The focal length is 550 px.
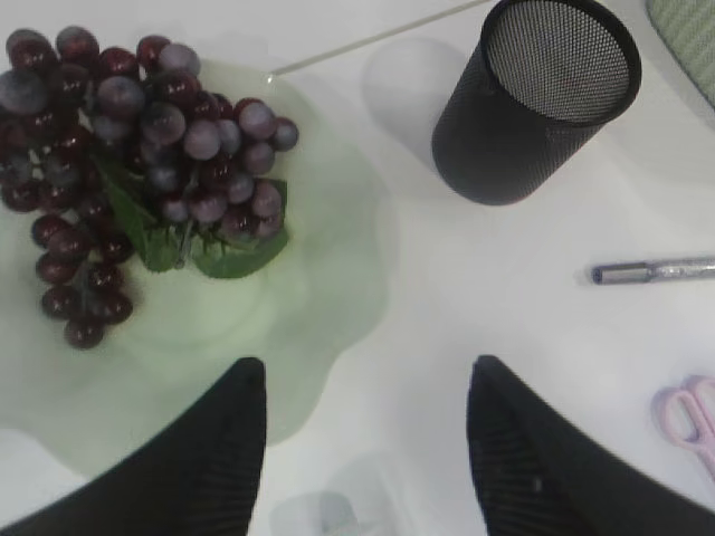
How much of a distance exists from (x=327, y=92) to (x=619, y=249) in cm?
21.8

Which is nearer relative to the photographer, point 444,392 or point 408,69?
point 444,392

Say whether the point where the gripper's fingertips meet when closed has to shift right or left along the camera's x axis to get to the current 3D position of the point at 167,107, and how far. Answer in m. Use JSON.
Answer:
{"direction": "left", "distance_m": 0.087}

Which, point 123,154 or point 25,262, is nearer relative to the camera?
point 123,154

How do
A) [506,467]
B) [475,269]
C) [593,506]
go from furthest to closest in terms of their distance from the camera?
[475,269] > [506,467] > [593,506]

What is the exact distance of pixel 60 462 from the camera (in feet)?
0.92

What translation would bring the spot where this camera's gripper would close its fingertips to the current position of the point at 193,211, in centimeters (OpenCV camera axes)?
(-8.6, -5.1, 16.1)

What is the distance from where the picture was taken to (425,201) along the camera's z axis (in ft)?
1.16

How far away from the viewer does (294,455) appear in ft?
0.97

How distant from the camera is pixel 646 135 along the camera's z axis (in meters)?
0.39

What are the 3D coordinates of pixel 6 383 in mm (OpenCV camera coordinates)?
(-182, 69, 287)

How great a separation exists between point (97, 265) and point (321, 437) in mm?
151

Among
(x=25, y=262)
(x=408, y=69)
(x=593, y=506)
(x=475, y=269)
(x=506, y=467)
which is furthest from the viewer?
(x=408, y=69)

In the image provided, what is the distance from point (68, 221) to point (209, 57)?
145 mm

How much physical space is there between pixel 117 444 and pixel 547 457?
0.27m

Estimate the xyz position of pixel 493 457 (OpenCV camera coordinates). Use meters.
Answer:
(0.025, 0.038, 0.102)

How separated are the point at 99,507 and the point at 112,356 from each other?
0.824ft

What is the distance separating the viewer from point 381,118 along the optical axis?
0.37 metres

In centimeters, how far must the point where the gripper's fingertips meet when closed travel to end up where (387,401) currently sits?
19.9

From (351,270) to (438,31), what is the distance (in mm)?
191

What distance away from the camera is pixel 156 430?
28.9cm

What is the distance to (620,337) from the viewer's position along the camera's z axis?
343mm

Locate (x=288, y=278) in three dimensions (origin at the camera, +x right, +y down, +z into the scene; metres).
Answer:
(-0.041, 0.017, 0.325)

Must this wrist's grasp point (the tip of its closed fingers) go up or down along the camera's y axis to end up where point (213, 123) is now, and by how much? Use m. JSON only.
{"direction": "up", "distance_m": 0.091}

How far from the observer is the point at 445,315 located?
33.2 cm

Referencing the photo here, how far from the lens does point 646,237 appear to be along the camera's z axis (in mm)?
367

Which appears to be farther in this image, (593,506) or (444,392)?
(444,392)
